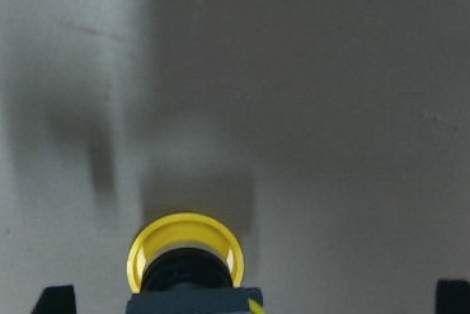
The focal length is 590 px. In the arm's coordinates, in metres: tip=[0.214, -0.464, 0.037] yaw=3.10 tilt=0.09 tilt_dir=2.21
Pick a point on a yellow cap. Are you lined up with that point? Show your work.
Yellow cap: pixel (174, 230)
Spot straight below the gripper: (251, 297)
Error right in the image ≈ -0.021 m
Error up in the image ≈ 0.003 m
Image right, in the arm's axes = (cos(yaw), sin(yaw)) = (cos(3.10), sin(3.10)) = (-0.999, 0.042)
Image up, in the arm's axes = (-sin(yaw), cos(yaw)) = (-0.042, -0.999)
Move = error right × image right + error up × image up = -0.021 × (-0.999, 0.042) + 0.003 × (-0.042, -0.999) = (0.021, -0.004) m
Goal = tip + move = (0.214, -0.464) + (0.021, -0.004) = (0.235, -0.468) m
Distance to move = √(0.021² + (-0.004)²) = 0.021 m
Lined up (within 0.02 m)? 0.021 ≥ 0.02, so no
